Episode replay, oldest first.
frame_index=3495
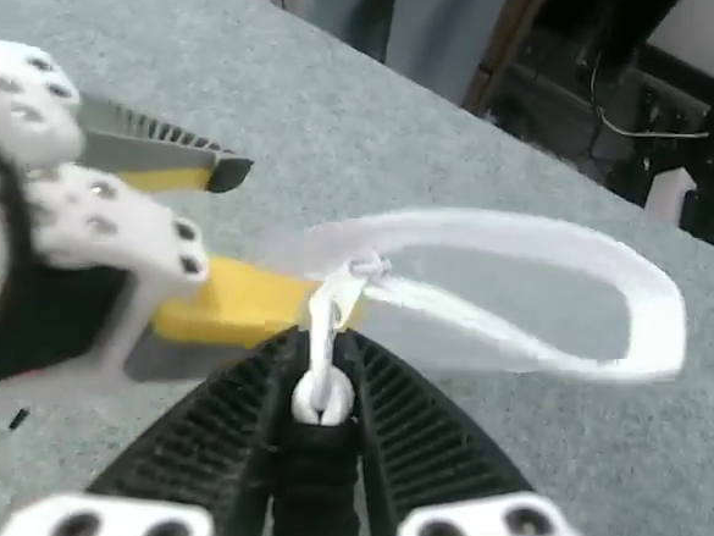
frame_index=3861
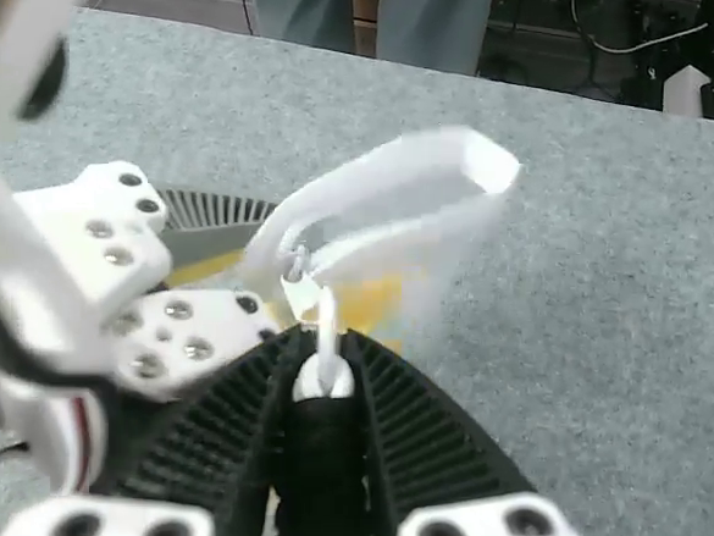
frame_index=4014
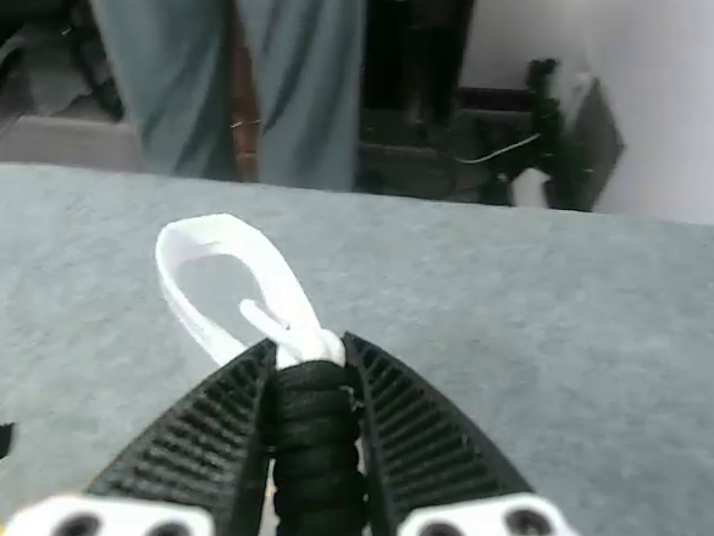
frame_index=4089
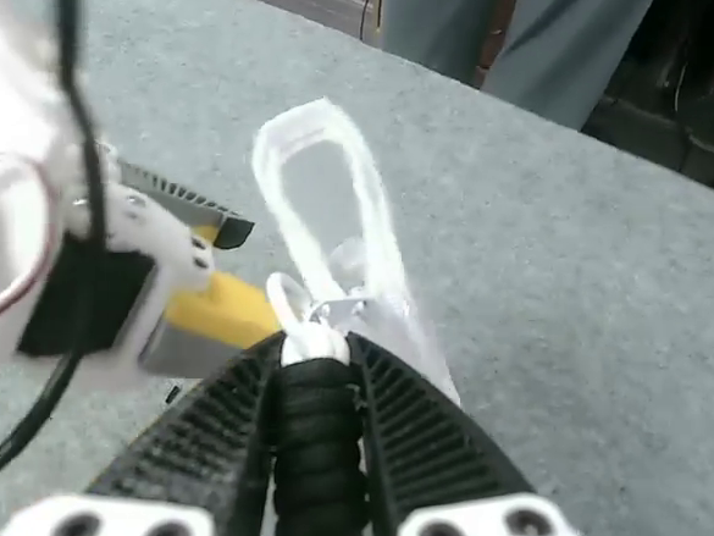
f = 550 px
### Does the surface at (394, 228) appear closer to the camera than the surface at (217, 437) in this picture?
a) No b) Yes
a) No

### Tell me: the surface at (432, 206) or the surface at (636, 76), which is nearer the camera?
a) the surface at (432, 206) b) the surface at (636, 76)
a) the surface at (432, 206)

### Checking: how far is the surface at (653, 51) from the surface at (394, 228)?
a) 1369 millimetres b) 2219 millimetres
a) 1369 millimetres

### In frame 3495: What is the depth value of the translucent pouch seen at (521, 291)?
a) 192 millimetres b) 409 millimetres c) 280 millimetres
b) 409 millimetres

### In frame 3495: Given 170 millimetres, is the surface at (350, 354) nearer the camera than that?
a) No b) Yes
b) Yes

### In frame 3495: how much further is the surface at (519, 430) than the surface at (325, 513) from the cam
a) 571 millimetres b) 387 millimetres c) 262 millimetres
c) 262 millimetres

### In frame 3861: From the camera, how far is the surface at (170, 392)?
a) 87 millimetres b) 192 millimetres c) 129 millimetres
c) 129 millimetres

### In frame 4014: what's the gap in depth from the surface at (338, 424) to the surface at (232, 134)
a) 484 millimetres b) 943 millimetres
b) 943 millimetres

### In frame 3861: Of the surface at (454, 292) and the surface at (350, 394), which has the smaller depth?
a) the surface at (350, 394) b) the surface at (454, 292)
a) the surface at (350, 394)

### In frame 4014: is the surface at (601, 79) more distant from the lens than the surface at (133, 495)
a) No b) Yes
b) Yes

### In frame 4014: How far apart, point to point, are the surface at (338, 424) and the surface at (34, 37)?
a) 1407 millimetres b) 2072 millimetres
b) 2072 millimetres

